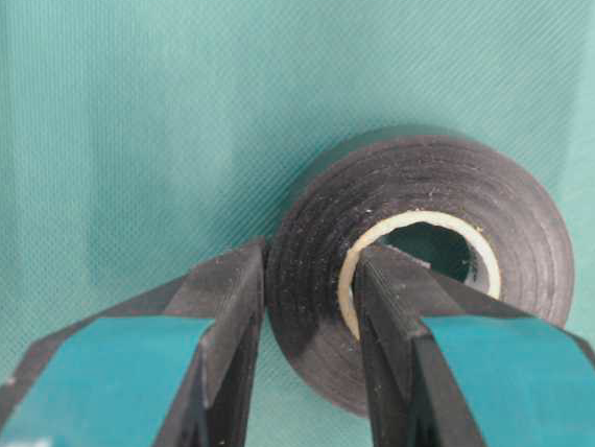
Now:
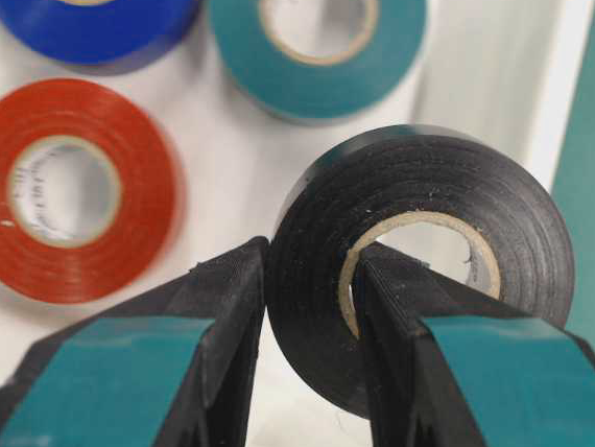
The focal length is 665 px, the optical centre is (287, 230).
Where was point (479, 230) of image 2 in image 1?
moved
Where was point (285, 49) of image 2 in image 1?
out of view
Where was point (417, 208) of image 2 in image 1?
moved
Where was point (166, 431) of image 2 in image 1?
on the gripper
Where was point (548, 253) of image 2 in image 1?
moved
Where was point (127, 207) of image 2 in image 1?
out of view
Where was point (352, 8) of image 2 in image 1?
out of view
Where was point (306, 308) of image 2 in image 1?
moved
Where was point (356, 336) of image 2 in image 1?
moved
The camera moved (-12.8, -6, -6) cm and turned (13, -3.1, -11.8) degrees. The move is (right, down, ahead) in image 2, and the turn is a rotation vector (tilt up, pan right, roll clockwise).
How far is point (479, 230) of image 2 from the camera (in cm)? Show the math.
Match in image 1: it moved, so can't triangulate
Depth: about 13.6 cm
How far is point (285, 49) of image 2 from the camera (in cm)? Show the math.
Match in image 1: out of view, so can't triangulate
Depth: about 21.0 cm
